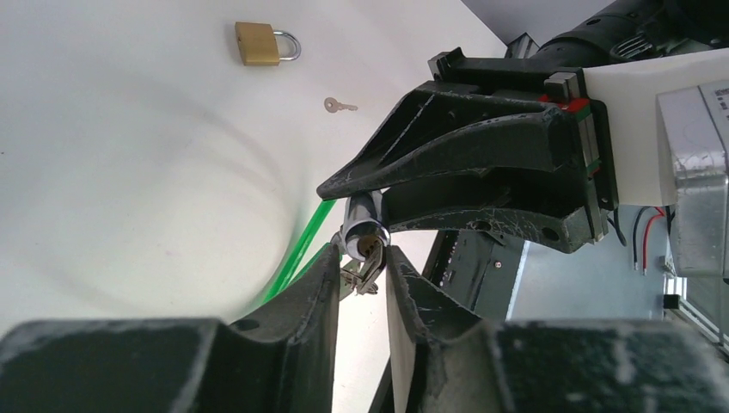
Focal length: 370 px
Say which is nearer to the lens: the point at (115, 266) or the point at (485, 125).
It looks like the point at (485, 125) is nearer.
Which is the more faraway one, the point at (707, 88) or the point at (594, 373)?
The point at (707, 88) is the farther one.
What depth would a depth sensor at the camera report for the point at (312, 151)?
16.8 in, roughly.
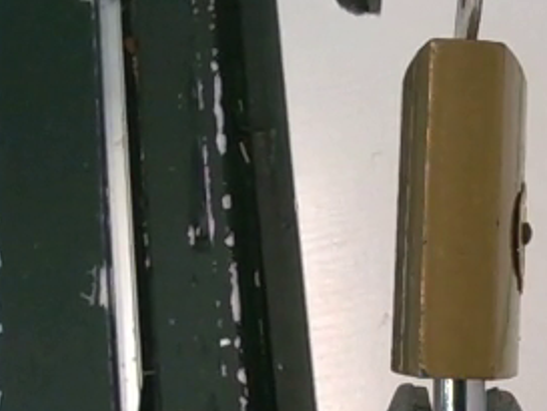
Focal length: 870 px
Which is the more faraway one, the point at (91, 55) or the point at (447, 93)?
The point at (91, 55) is the farther one.
What depth would a depth sensor at the camera report for the point at (285, 361)?
15.1 in, roughly.
